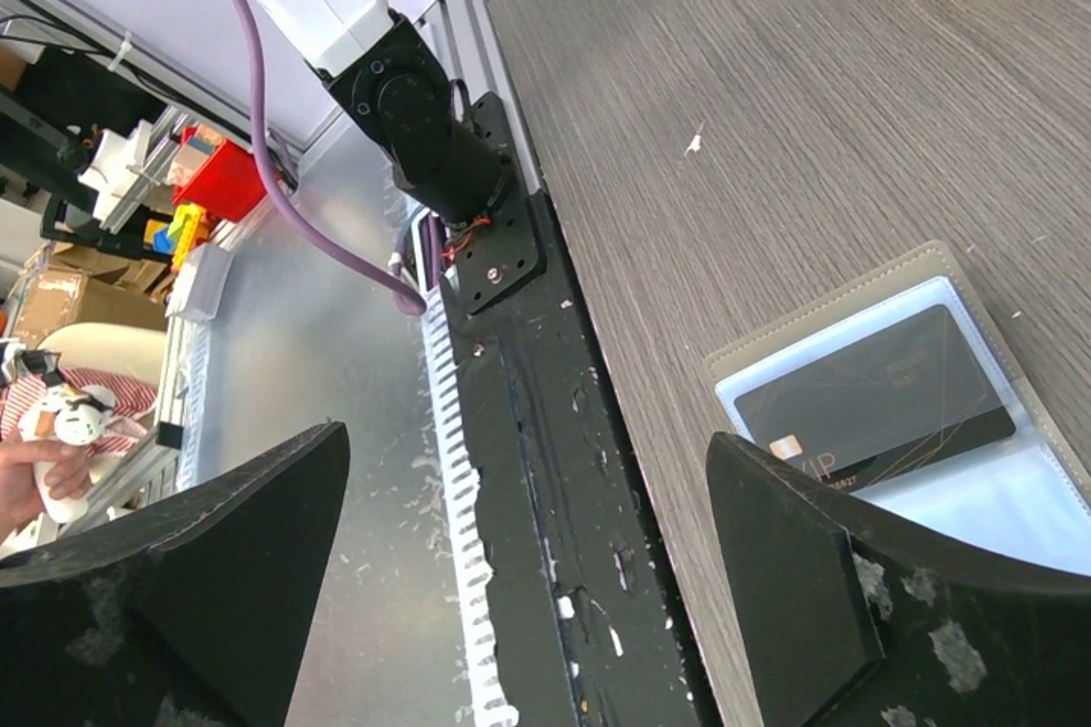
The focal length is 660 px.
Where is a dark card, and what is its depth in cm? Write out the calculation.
Pixel: (887, 407)
Edges: (843, 349), (901, 473)
Size in the image = sqrt((901 - 843)**2 + (473 - 349)**2) = 137 px
Real size ~ 5.2 cm
Depth = focal length * real size / size in the image = 660 * 5.2 / 137 = 25.1 cm
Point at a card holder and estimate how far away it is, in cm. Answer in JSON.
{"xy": [1007, 496], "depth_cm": 22.6}
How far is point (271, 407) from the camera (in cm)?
61.4
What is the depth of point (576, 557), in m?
0.344
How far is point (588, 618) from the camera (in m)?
0.328
